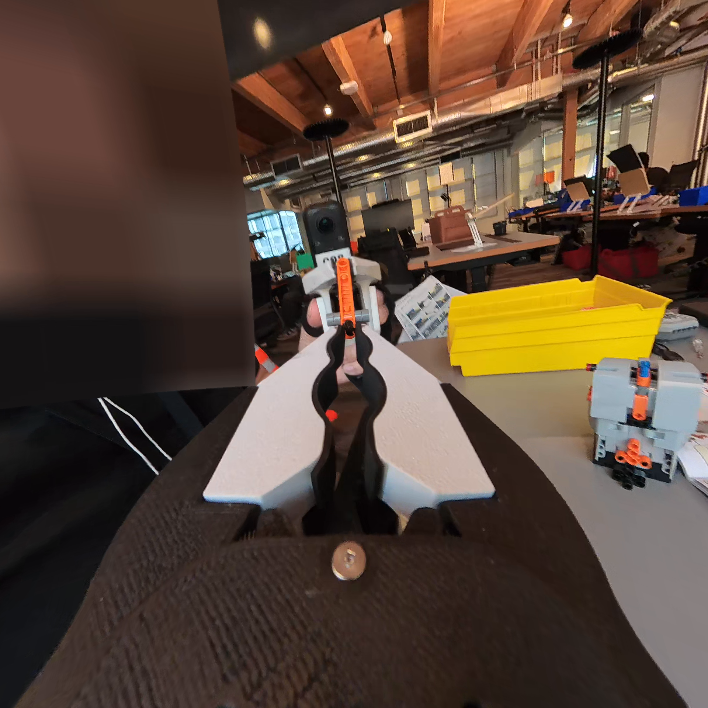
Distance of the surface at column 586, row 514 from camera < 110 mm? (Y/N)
N
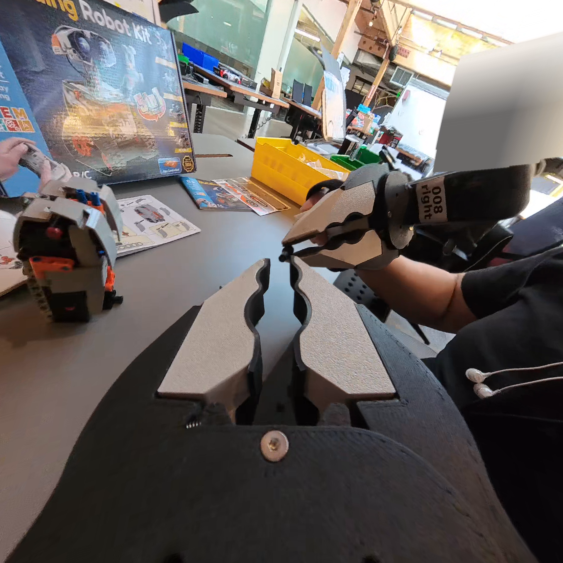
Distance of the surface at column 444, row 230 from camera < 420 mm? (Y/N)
N
